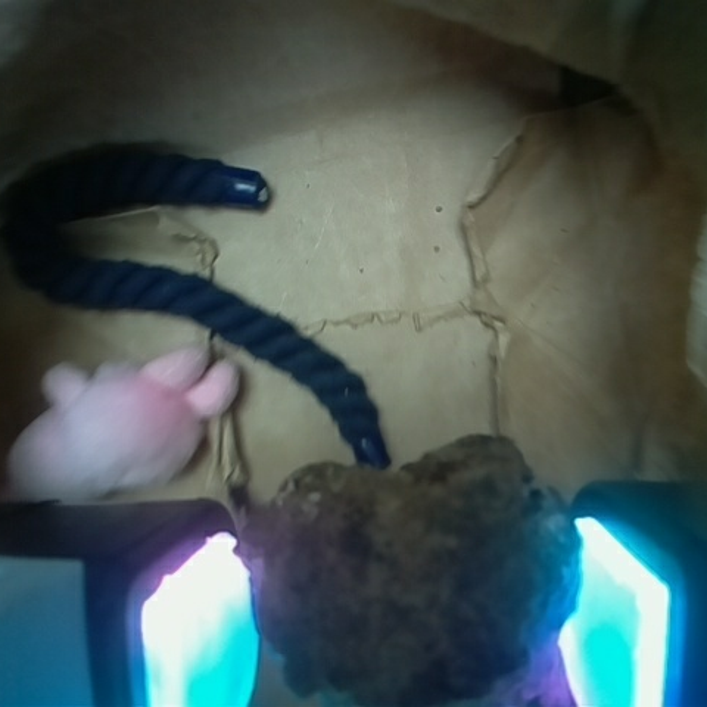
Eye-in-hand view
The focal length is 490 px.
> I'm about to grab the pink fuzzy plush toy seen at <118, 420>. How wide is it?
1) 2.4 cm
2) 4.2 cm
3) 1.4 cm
2)
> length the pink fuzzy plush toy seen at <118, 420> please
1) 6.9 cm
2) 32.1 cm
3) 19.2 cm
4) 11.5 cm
1)
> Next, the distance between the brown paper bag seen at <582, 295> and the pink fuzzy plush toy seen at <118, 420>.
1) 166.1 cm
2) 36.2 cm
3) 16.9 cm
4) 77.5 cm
3)
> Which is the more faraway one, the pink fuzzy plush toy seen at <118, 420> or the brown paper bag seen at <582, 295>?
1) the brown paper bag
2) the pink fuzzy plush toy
1)
